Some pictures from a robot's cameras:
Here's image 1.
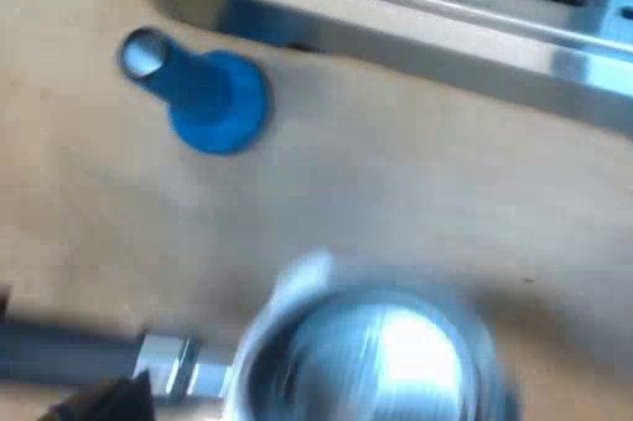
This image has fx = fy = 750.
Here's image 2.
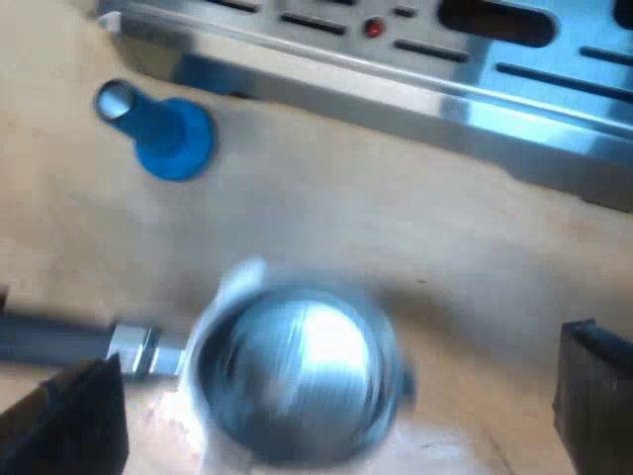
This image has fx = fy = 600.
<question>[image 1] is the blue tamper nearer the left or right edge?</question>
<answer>left</answer>
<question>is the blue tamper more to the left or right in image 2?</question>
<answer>left</answer>
